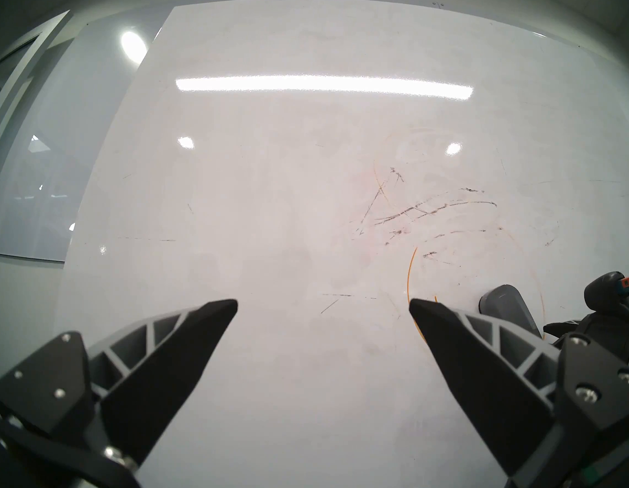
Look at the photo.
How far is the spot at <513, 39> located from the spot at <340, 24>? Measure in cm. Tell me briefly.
43.6 cm

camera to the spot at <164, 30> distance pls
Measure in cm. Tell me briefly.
I'd say 50.3 cm.

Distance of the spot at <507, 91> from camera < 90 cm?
yes

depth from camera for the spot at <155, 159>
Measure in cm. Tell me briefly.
The depth is 40.3 cm.

